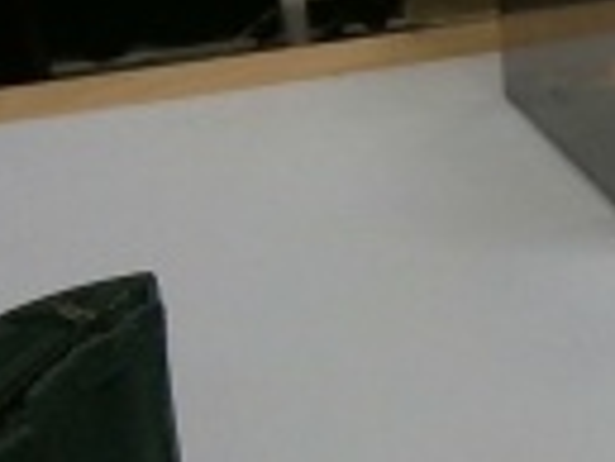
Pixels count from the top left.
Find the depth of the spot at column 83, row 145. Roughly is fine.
43 centimeters
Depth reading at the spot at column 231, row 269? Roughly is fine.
33 centimeters
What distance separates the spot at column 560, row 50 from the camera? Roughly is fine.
35 centimeters
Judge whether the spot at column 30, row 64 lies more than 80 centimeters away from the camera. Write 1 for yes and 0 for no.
1
